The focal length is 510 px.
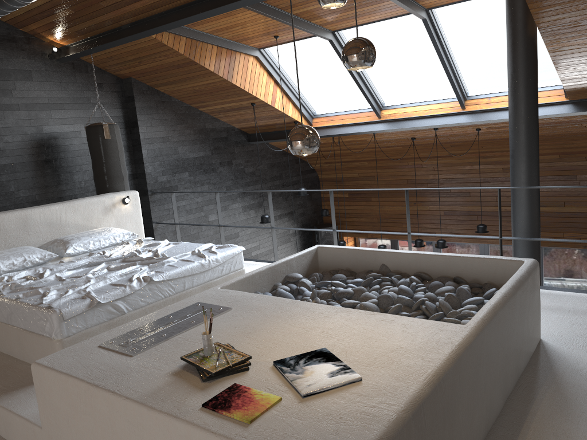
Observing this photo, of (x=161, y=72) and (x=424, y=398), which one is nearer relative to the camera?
(x=424, y=398)

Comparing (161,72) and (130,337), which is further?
(161,72)

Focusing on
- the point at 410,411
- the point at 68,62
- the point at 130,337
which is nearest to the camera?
the point at 410,411

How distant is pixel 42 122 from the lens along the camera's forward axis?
6592mm

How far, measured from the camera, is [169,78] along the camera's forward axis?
287 inches

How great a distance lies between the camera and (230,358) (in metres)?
2.29

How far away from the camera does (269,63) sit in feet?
25.4

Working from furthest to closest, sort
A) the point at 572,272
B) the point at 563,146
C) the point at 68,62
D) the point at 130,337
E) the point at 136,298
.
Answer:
the point at 572,272 > the point at 563,146 > the point at 68,62 > the point at 136,298 > the point at 130,337

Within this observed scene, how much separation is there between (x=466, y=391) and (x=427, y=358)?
0.28 meters

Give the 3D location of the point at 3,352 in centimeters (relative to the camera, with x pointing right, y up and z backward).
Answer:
(-214, -99, -375)

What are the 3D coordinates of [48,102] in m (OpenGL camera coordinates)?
(-3.21, 1.53, -6.65)

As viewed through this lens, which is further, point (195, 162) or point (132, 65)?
point (195, 162)

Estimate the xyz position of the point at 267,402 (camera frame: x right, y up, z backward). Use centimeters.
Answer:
(-10, -70, -193)

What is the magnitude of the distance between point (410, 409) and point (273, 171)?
847 cm

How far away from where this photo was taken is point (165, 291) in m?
3.90

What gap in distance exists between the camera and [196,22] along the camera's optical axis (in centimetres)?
627

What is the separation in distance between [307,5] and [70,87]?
3439 mm

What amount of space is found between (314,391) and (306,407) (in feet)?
0.31

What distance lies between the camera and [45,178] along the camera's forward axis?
6636 mm

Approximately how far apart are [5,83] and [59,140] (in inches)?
36.3

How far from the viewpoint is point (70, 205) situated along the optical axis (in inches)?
210

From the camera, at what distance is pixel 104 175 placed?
21.3 ft

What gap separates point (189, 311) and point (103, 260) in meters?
1.69
